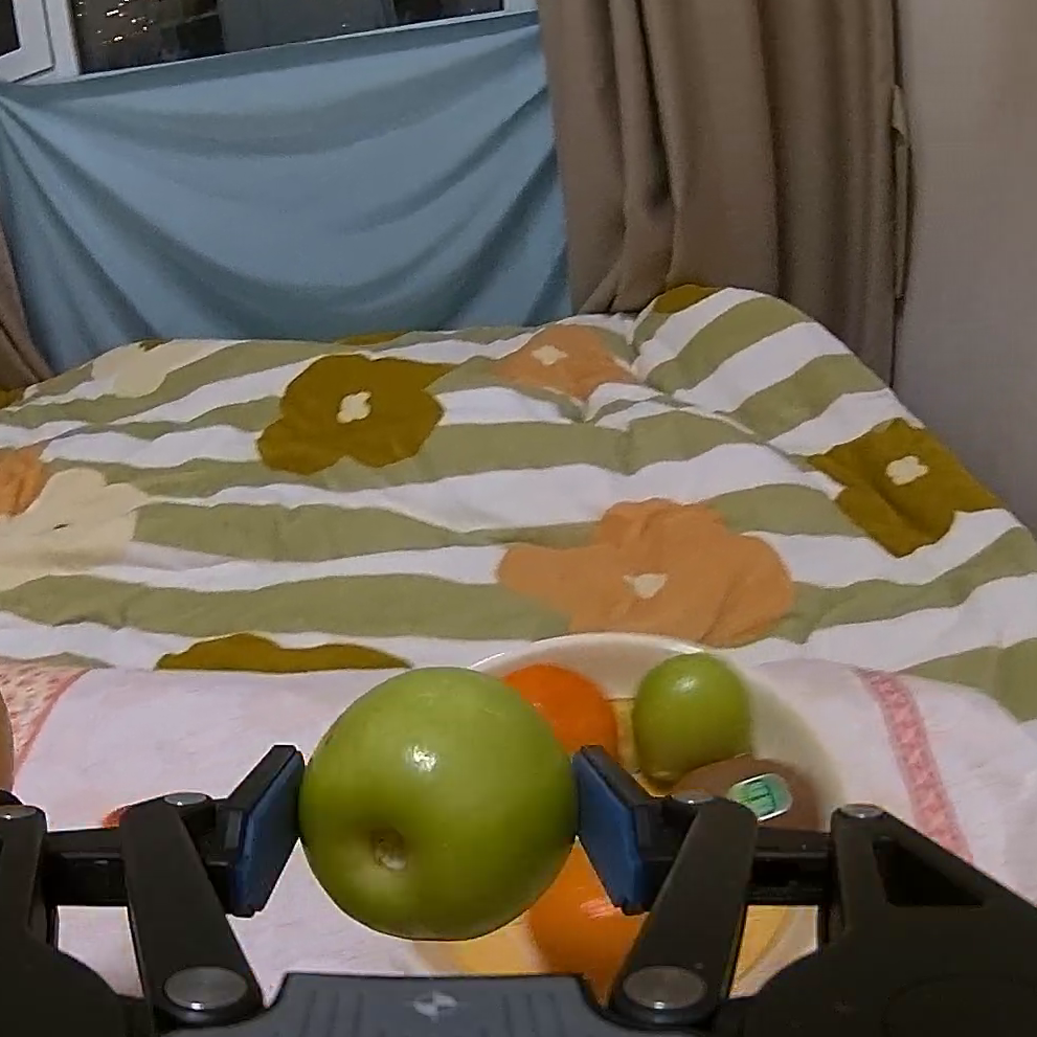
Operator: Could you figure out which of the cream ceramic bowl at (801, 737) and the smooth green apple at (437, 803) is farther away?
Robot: the cream ceramic bowl
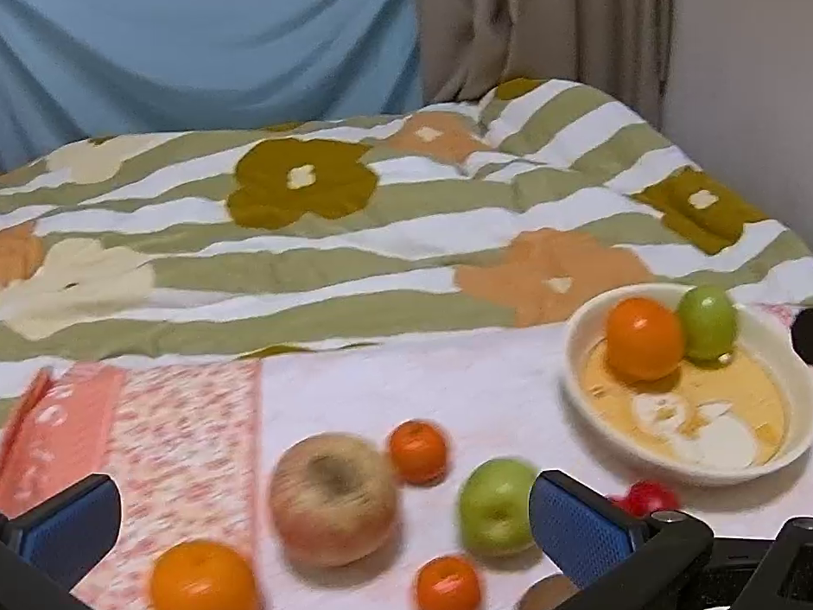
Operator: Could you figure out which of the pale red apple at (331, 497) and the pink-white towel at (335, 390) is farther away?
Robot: the pink-white towel
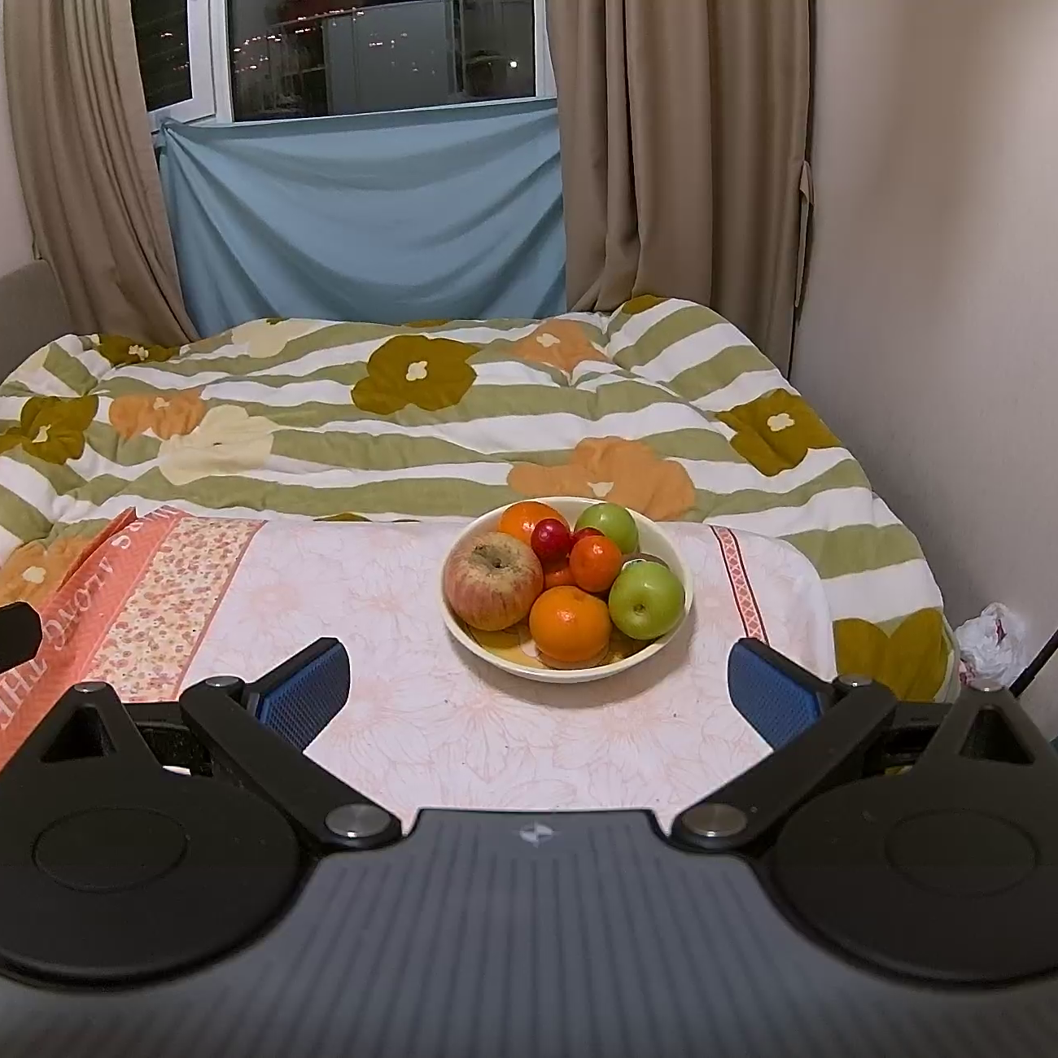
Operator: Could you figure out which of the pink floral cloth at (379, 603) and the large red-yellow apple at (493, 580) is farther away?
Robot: the pink floral cloth
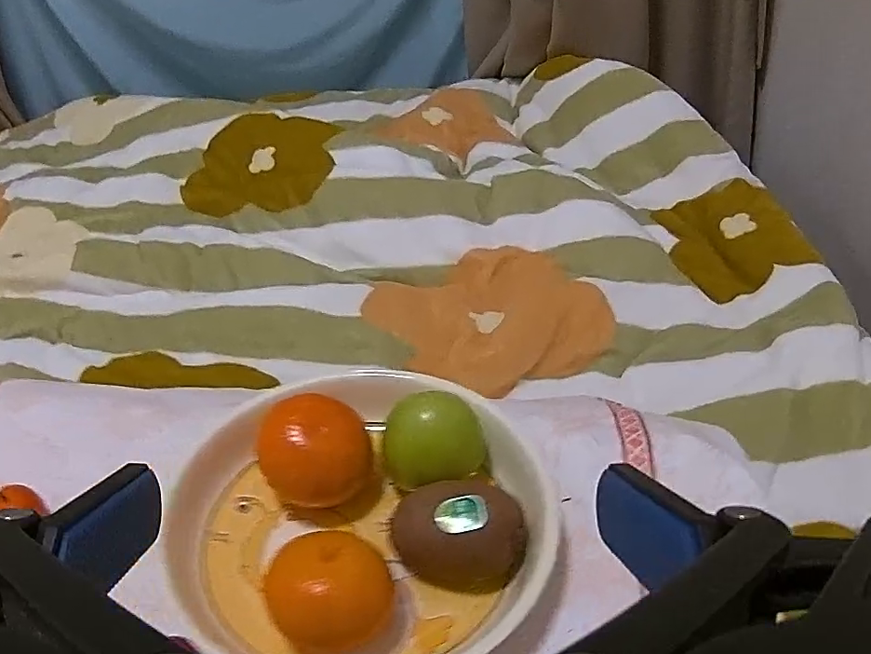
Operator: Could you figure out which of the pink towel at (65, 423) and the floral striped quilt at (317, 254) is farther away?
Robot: the floral striped quilt
